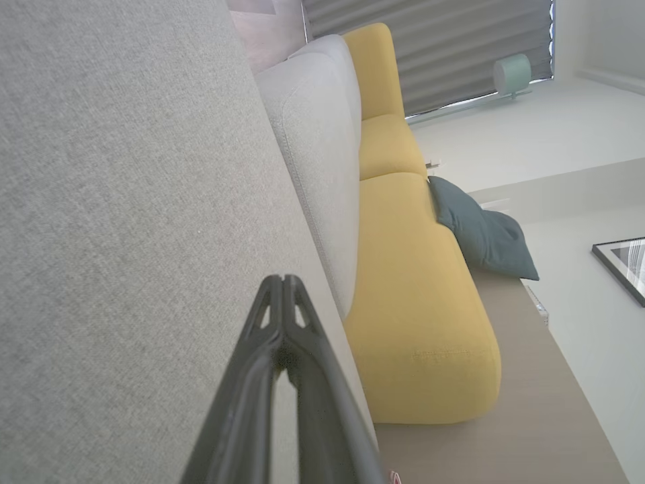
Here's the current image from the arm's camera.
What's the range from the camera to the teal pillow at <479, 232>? 1299mm
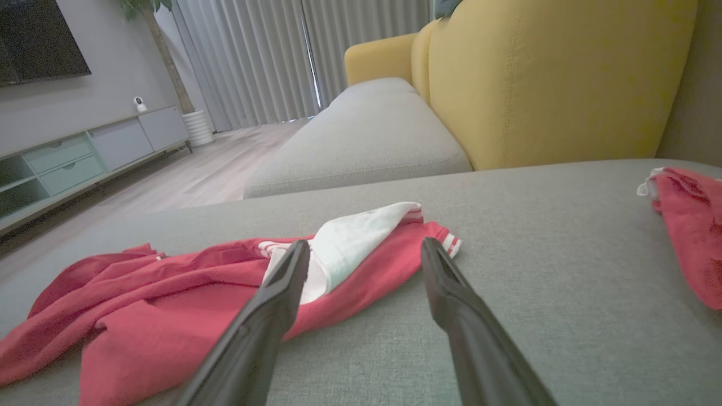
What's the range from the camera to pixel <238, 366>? 62mm
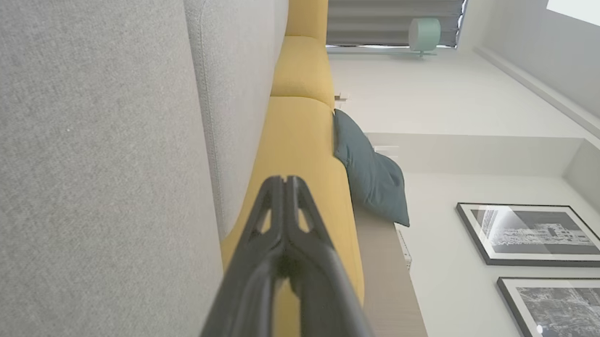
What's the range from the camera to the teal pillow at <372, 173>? 1414mm
